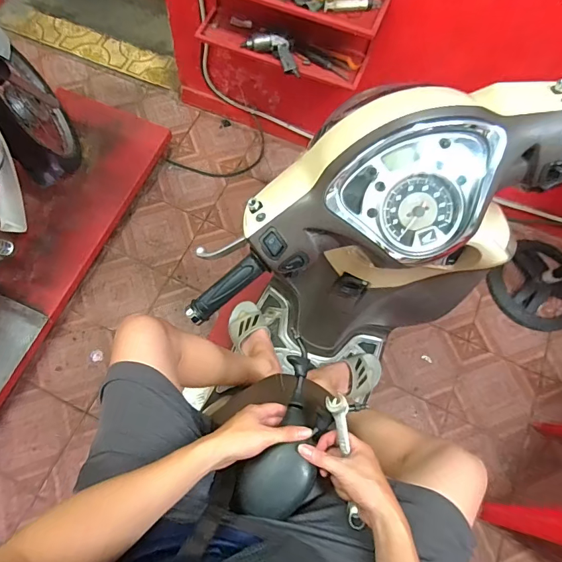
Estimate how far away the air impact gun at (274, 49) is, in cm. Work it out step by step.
Endpoints: (244, 41), (299, 75)
Physical size ≈ 21.9 cm
Apparent size = √((299 - 244)² + (75 - 41)²) = 65 px
Focal length ≈ 390 px
Depth = focal length × physical size / apparent size = 390 × 21.9 / 65 = 131.4 cm
